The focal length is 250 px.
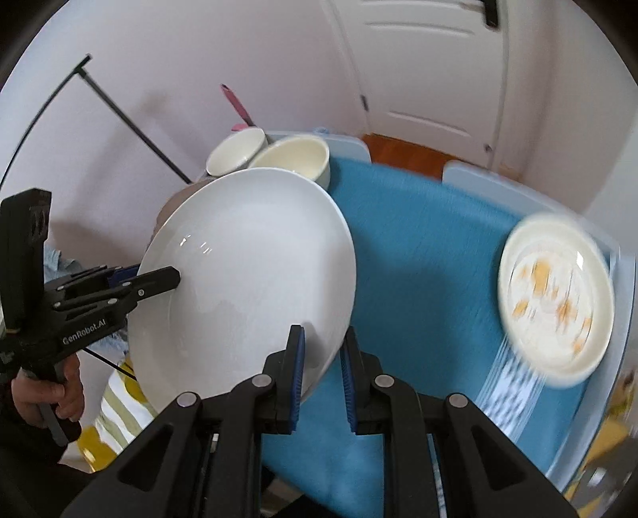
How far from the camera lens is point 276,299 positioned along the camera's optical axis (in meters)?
0.14

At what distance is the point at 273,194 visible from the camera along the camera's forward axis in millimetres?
145

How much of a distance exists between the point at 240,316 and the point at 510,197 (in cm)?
29.9

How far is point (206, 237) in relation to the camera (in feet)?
0.55

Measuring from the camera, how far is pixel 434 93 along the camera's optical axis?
834 millimetres

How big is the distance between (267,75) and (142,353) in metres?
1.02

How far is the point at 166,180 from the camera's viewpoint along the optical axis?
65.2 cm

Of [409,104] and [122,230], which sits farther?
[409,104]

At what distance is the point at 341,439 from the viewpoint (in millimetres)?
193

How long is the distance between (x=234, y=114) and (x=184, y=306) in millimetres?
855

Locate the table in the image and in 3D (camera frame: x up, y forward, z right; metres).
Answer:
(419,255), at (0.021, 0.235, 0.103)

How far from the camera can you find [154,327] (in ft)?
0.50

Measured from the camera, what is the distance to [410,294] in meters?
0.23

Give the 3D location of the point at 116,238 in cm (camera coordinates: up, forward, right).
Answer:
(11.7, 58.1, -63.3)

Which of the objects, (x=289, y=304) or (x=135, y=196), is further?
(x=135, y=196)

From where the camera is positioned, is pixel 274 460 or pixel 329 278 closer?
pixel 329 278

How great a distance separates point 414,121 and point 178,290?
1420 mm

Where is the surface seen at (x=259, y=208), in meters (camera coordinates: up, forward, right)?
(0.044, 0.153, -0.037)
